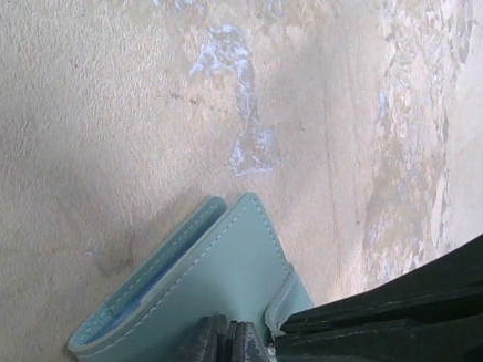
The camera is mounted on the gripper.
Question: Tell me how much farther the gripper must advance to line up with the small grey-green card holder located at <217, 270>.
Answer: 0.016 metres

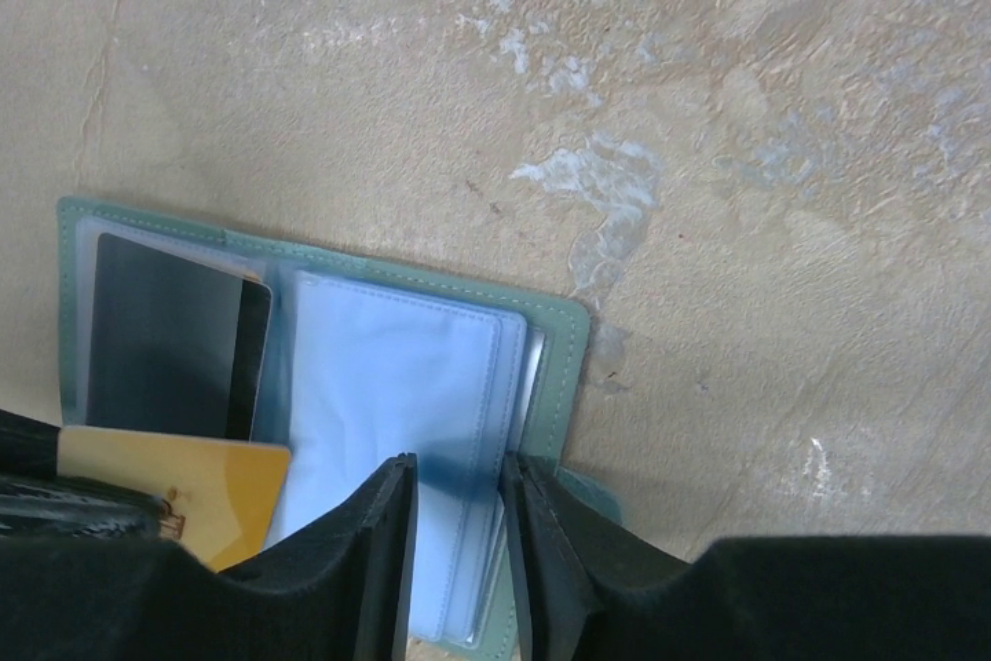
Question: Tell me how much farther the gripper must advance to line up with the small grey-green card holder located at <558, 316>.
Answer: 0.028 metres

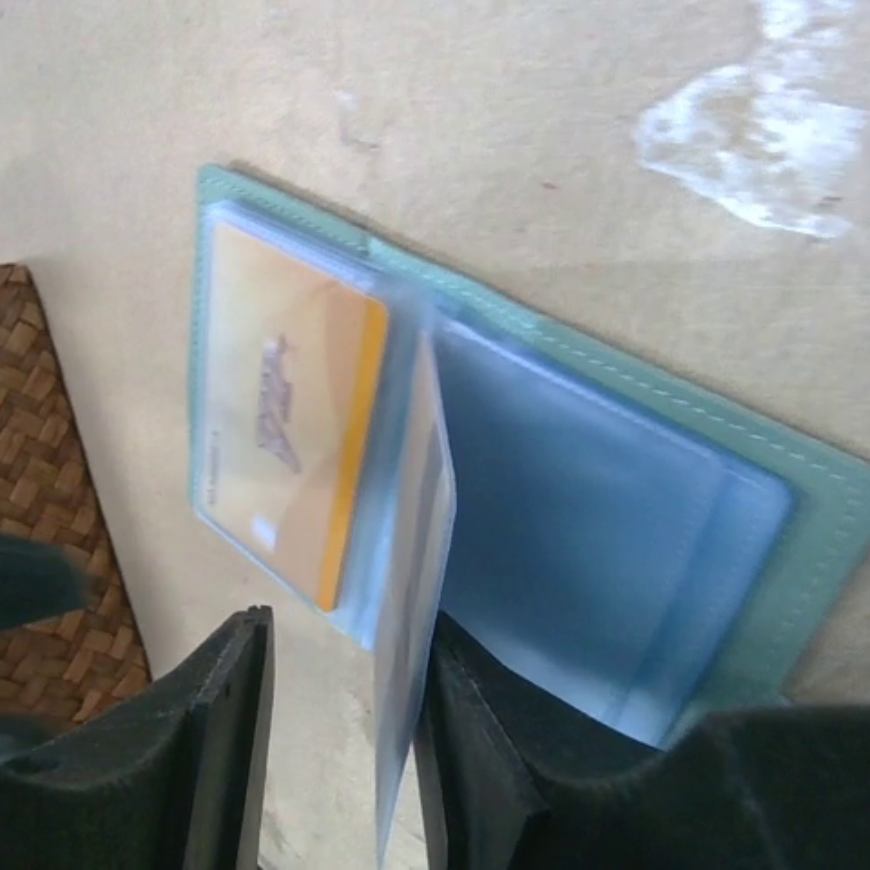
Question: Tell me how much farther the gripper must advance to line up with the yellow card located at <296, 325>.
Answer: 0.062 metres

